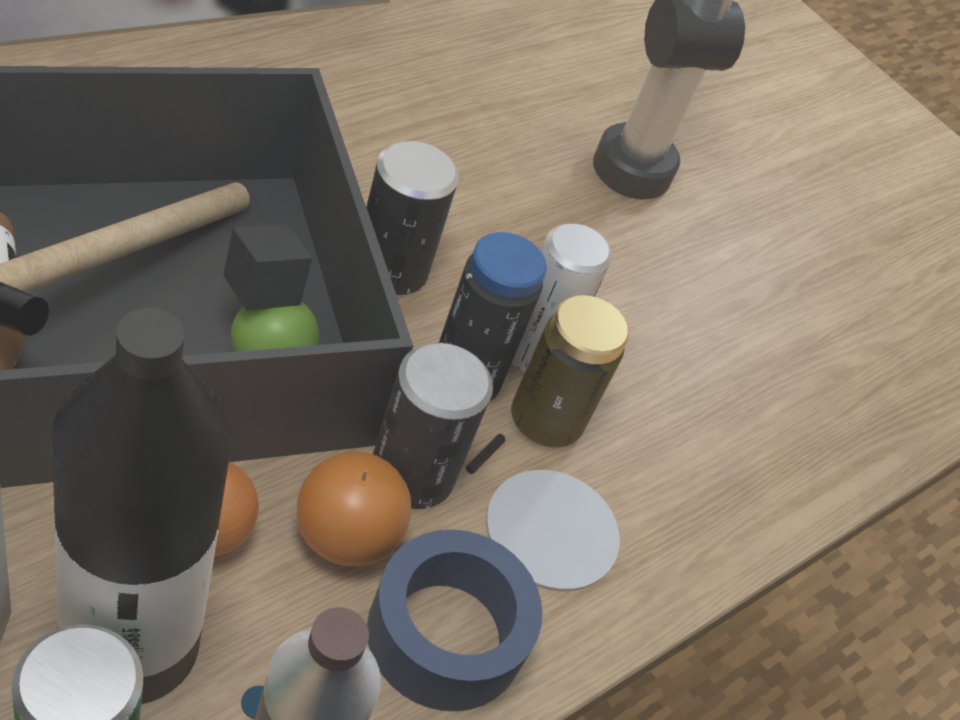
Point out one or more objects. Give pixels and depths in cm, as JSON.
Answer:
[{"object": "cube", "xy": [267, 266], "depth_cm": 87.3}, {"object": "jar", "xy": [496, 301], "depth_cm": 88.5}]

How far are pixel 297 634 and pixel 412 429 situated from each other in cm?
19.7

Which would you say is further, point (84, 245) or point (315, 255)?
point (315, 255)

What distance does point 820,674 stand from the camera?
188.4 centimetres

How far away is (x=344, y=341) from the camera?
3.227ft

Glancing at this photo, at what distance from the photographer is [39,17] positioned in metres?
1.15

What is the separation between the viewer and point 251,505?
81.6 centimetres

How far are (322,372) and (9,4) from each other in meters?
0.57

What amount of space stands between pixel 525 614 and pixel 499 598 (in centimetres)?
3.5

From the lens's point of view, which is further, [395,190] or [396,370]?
[395,190]

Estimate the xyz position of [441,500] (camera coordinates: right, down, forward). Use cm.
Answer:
(-2.9, 10.4, 90.8)

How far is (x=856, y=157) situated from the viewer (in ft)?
4.39

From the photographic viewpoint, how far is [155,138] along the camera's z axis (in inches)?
39.89

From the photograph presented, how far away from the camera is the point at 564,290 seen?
36.91 inches

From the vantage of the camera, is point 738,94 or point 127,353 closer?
point 127,353

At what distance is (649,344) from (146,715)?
0.53 meters

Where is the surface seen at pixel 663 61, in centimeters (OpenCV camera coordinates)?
(16.3, -26.4, 108.3)

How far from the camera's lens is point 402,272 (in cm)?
101.2
